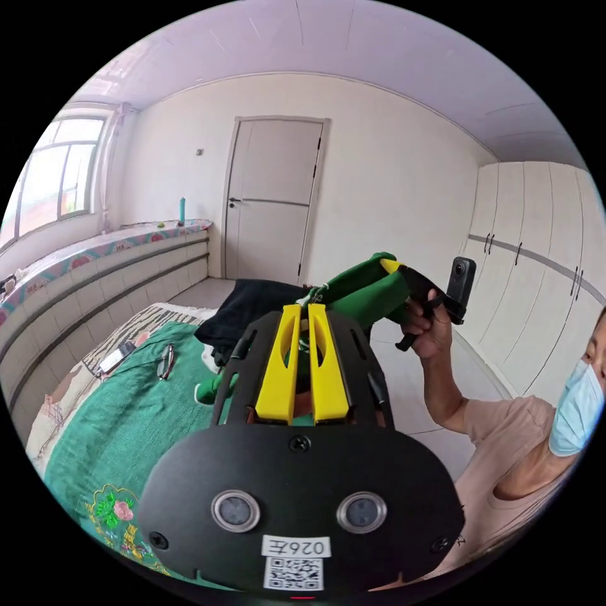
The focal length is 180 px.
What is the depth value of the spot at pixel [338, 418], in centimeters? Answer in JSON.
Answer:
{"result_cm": 6.1}
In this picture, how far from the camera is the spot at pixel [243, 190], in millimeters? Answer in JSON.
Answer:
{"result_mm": 1993}
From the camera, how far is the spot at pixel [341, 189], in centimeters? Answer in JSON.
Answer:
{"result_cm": 194.7}
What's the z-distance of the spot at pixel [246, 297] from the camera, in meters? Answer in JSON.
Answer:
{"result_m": 0.635}
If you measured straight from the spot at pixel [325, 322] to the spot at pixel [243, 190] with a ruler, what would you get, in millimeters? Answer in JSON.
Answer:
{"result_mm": 2598}
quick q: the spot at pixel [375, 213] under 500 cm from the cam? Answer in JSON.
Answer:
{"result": true}
